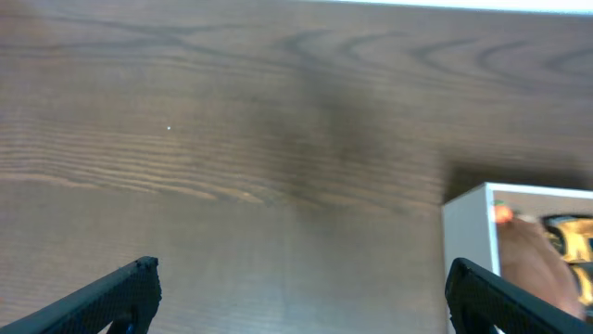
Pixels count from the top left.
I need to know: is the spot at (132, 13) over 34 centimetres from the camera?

Yes.

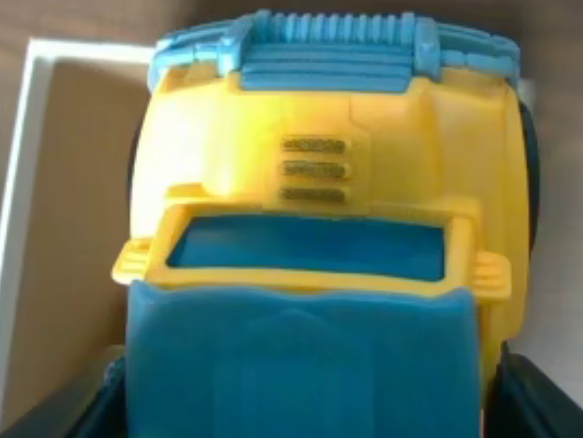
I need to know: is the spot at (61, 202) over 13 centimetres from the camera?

Yes.

